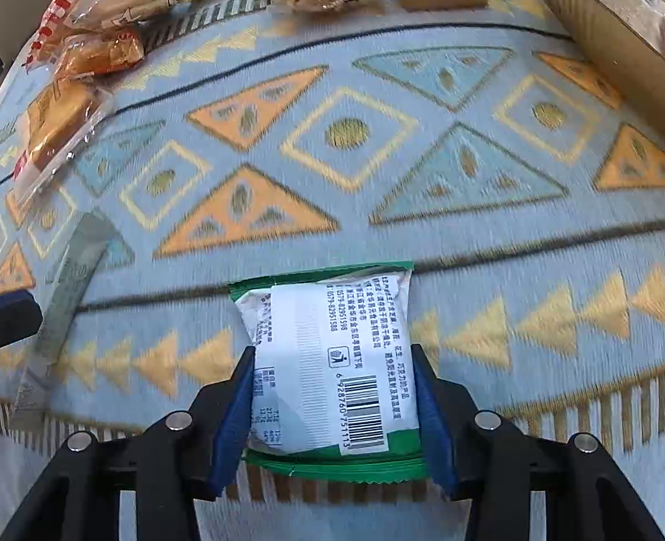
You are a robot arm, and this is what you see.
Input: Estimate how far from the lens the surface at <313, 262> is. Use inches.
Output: roughly 5.4 in
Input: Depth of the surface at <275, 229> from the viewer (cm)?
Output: roughly 14.4 cm
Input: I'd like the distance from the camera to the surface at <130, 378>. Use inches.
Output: roughly 5.4 in
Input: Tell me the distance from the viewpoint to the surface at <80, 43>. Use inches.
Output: roughly 6.5 in
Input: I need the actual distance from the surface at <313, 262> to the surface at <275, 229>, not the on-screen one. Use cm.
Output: roughly 2.2 cm
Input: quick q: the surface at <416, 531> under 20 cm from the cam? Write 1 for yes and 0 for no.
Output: 1
